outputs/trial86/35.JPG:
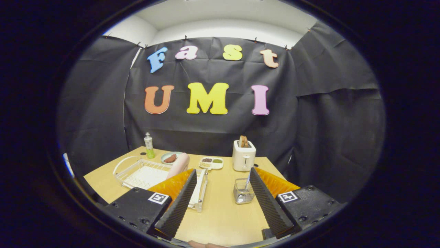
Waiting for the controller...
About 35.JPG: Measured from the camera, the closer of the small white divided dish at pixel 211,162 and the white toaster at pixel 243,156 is the white toaster.
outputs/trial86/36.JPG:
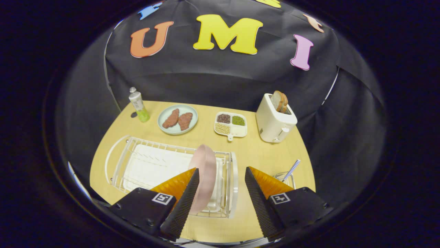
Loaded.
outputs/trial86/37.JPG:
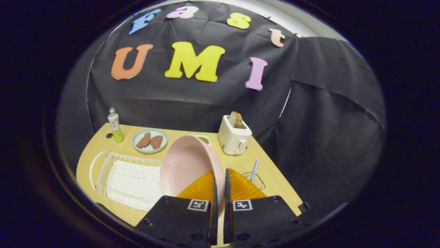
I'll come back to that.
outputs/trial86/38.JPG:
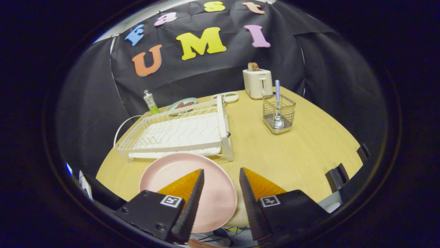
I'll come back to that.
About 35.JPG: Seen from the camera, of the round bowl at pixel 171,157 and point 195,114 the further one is point 195,114.
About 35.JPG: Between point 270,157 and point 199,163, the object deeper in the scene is point 270,157.
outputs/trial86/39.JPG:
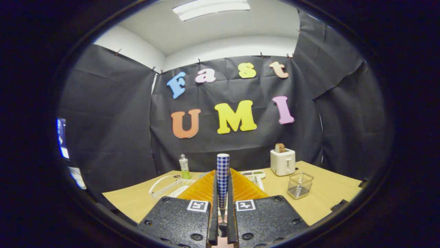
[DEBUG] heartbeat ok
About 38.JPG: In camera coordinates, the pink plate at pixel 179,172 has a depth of 22.8 centimeters.
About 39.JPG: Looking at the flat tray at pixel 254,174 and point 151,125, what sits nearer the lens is the flat tray at pixel 254,174.
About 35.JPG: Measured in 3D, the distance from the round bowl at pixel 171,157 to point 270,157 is 84.8 centimeters.
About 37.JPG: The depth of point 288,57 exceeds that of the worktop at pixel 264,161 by 9.0 centimeters.
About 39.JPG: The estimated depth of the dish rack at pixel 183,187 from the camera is 48.7 centimeters.
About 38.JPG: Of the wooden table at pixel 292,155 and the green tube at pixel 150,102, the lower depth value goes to the wooden table.
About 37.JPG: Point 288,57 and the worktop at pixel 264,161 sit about 101.6 centimeters from each other.
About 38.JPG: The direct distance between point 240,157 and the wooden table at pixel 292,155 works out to 13.5 centimeters.
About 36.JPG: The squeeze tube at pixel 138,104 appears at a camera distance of 41.1 centimeters.
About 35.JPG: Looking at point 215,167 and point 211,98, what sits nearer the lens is point 215,167.
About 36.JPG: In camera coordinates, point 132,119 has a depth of 49.6 centimeters.
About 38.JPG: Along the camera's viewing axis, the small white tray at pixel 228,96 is 60.1 centimeters out.
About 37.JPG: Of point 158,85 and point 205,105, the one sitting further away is point 205,105.
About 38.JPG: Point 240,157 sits 26.3 centimeters from the camera.
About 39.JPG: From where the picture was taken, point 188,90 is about 106.9 centimeters away.
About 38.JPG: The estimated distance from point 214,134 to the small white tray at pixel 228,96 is 34.2 centimeters.
